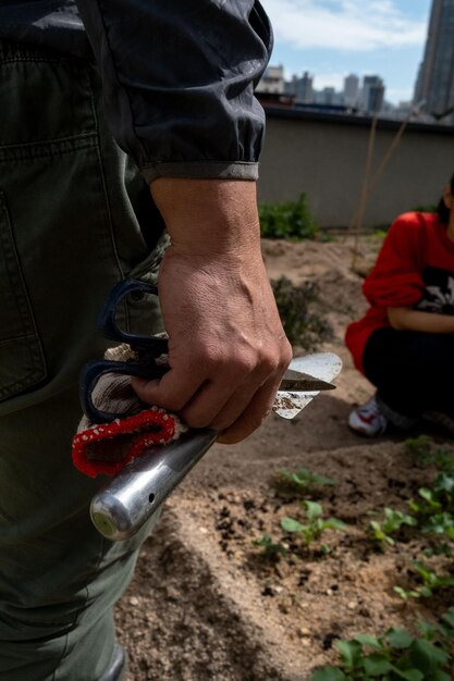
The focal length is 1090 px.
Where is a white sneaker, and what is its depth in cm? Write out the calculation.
Pixel: (368, 419)
Edges: (351, 412), (385, 426)
Size in pixels = sqrt((385 - 351)^2 + (426 - 412)^2) = 37 px
Real size: about 9.6 cm
Distance from the camera = focal length * real size / size in pixels = 1090 * 9.6 / 37 = 282.8 cm
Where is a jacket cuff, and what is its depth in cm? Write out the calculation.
Pixel: (201, 170)
Edges: (142, 171), (257, 170)
Size in pixels = sqrt((257 - 142)^2 + (171 - 170)^2) = 115 px
Real size: about 10.6 cm
Distance from the camera = focal length * real size / size in pixels = 1090 * 10.6 / 115 = 100.5 cm
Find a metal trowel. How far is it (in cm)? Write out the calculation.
Pixel: (191, 448)
Edges: (93, 522), (336, 357)
Size in pixels = sqrt((336 - 93)^2 + (522 - 357)^2) = 294 px
Real size: about 25.8 cm
Distance from the camera = focal length * real size / size in pixels = 1090 * 25.8 / 294 = 95.7 cm
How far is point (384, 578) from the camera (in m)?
1.826
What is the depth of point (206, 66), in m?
0.989
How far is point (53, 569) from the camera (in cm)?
127.3
